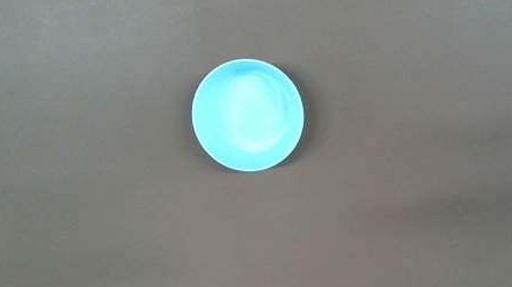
Q: How far does the camera sit from the blue bowl at (248,113)? (in metres) Return JSON.
A: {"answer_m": 0.518}
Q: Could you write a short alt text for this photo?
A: A round light blue dish sits alone on a plain grey-brown surface.
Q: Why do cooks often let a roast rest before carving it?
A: Resting helps the meat hold on to its juices when it's cut.
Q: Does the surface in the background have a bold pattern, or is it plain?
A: Plain, with soft shading
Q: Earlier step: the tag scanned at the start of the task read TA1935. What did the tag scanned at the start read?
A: The tag read TA1935.
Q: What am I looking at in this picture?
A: It's a view from above of a single round, pale blue dish resting on a bare grey-brown surface.
